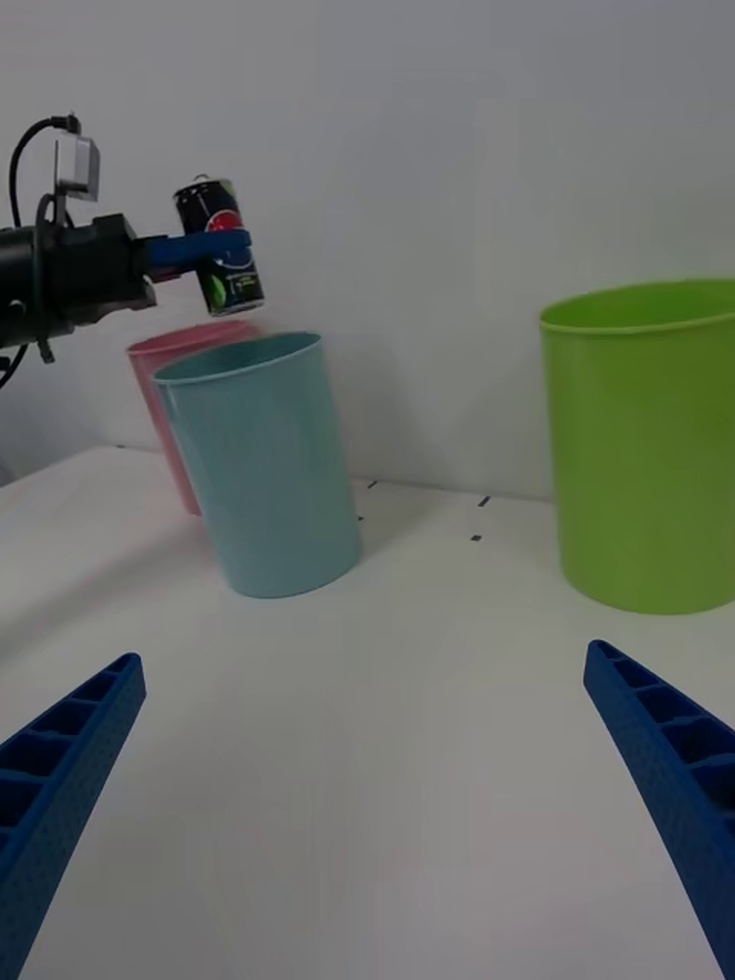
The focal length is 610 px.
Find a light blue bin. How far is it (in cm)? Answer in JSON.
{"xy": [264, 466], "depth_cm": 51.5}
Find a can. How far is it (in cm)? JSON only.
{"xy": [222, 264], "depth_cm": 45.0}
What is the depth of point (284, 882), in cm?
33.2
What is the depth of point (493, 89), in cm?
46.0
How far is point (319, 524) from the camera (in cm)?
55.9
